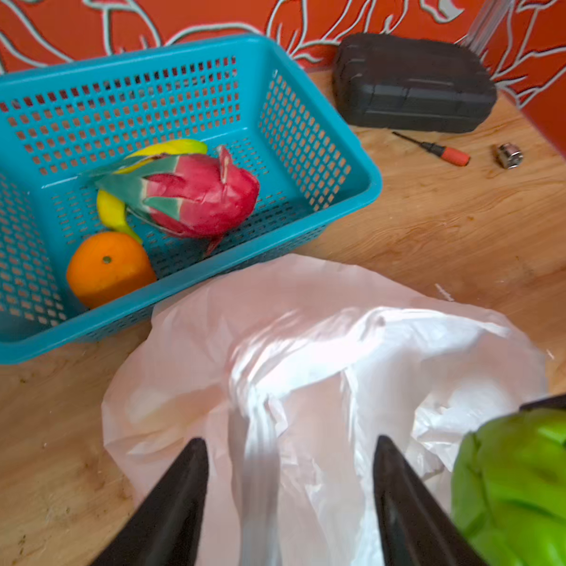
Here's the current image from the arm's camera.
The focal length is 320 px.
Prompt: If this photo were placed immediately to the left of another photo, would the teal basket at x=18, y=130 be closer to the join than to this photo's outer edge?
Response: no

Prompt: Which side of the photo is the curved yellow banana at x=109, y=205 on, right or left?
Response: left

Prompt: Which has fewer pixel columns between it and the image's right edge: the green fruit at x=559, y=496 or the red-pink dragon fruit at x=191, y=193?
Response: the green fruit

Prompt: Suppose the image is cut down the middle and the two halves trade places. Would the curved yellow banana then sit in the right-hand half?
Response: yes

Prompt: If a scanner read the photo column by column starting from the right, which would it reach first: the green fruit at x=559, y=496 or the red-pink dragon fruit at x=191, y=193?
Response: the green fruit

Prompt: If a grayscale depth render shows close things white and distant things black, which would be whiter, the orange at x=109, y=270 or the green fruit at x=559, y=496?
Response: the green fruit

